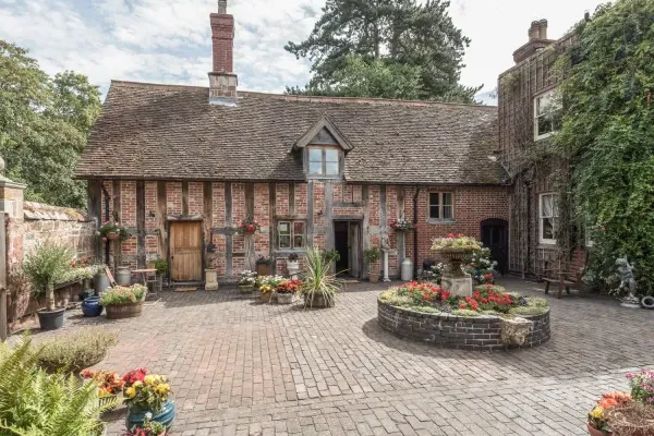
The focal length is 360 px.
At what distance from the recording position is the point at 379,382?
5.23 meters

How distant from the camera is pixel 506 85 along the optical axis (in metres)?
15.1

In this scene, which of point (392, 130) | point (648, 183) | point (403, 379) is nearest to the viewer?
point (403, 379)

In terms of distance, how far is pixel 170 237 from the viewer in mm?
12836

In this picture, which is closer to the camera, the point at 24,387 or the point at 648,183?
the point at 24,387

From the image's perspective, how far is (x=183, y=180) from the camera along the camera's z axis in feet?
41.5

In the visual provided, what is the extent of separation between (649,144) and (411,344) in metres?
8.66

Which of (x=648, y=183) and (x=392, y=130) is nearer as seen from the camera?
(x=648, y=183)

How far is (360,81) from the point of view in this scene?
79.4 feet

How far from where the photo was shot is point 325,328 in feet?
25.9

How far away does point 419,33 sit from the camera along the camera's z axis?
89.0 feet

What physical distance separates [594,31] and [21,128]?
81.9 feet

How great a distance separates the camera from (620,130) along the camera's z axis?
9797 millimetres

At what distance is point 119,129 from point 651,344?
16481mm

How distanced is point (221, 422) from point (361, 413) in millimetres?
1650

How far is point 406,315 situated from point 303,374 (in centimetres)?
252

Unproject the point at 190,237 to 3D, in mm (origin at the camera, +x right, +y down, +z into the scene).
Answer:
(-4931, 688, 13023)

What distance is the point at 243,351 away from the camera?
649cm

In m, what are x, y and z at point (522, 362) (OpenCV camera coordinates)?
(3.20, 2.36, 5.91)

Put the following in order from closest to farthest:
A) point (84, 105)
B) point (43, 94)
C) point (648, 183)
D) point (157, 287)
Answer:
point (648, 183) → point (157, 287) → point (43, 94) → point (84, 105)

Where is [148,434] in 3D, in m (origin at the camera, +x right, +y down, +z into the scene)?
(-1.78, 2.16, 3.61)

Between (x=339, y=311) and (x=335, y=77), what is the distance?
21.1 m

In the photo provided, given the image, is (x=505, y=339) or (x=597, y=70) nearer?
(x=505, y=339)
